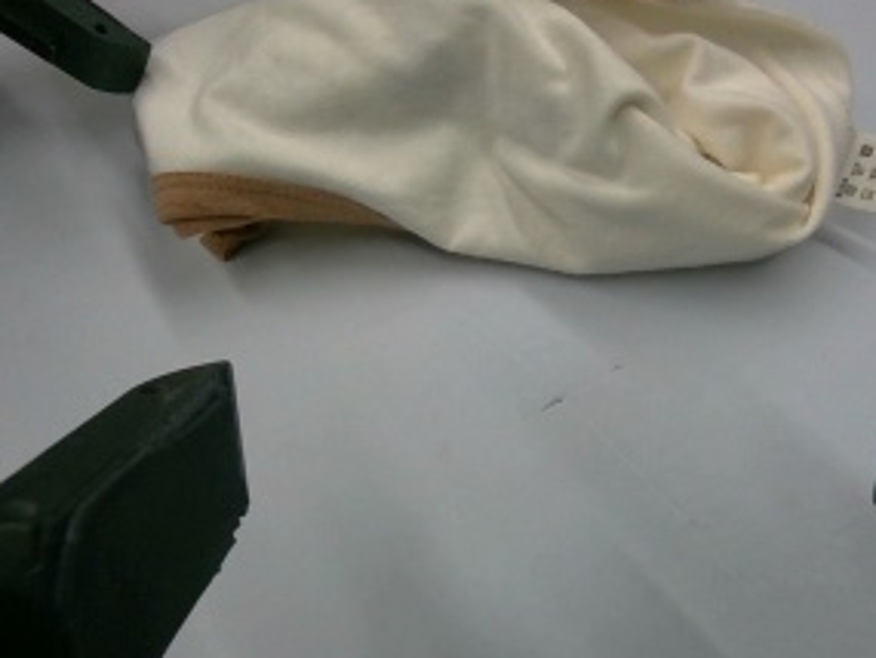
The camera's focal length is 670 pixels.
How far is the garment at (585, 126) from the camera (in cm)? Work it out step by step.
True span ≈ 18.5 cm
Edge pixels: (139, 126), (849, 126)
Apparent span = 849 − 139 = 710 px
Depth = focal length × true span ÷ apparent span = 670 × 18.5 ÷ 710 = 17.5 cm
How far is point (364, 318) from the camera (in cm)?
18.6
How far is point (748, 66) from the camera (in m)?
0.169
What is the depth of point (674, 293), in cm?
18.3
